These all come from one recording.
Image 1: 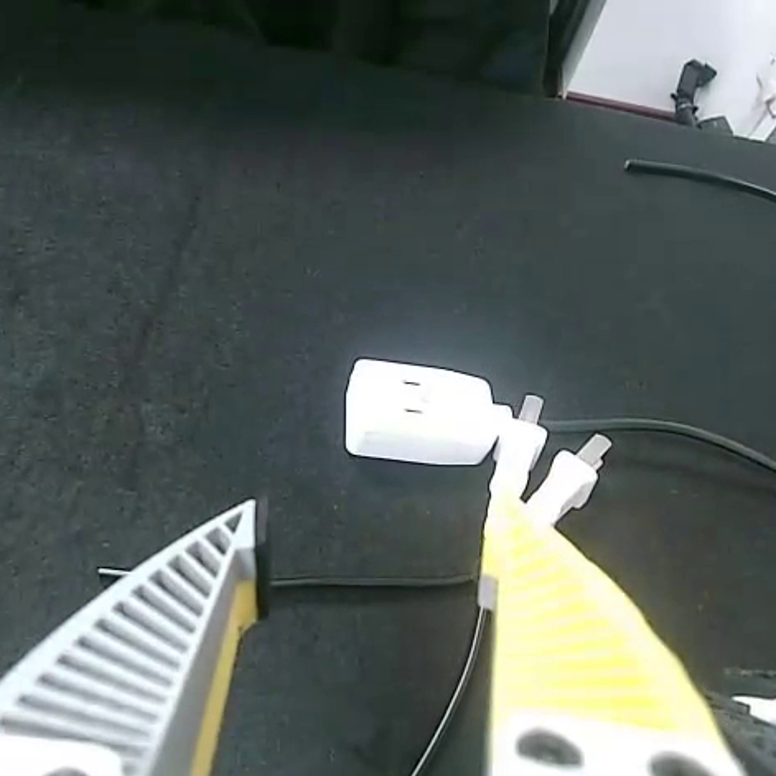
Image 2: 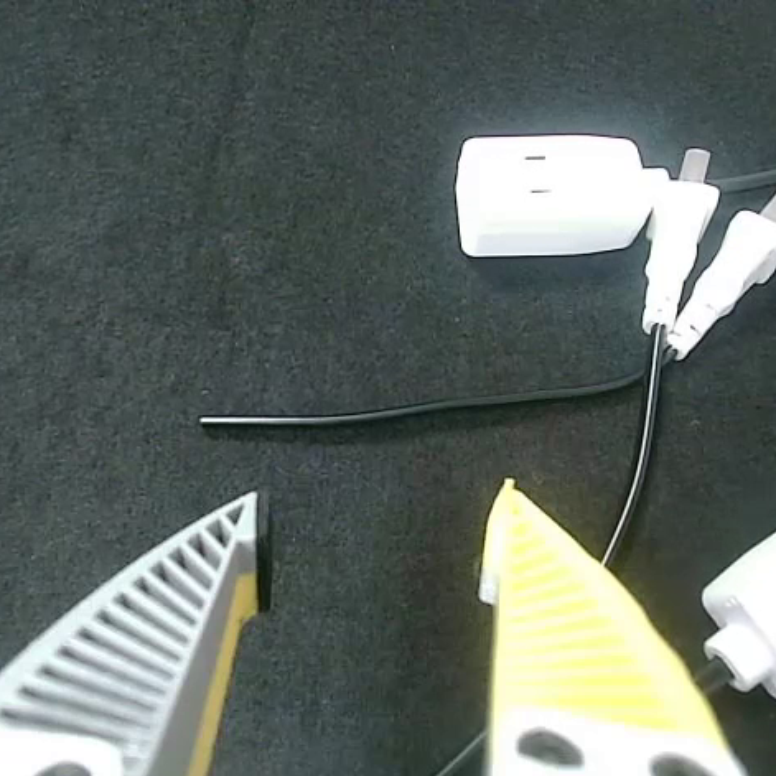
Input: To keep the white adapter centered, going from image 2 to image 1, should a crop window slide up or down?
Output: down
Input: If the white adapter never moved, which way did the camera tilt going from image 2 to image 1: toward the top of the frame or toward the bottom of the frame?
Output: toward the top of the frame
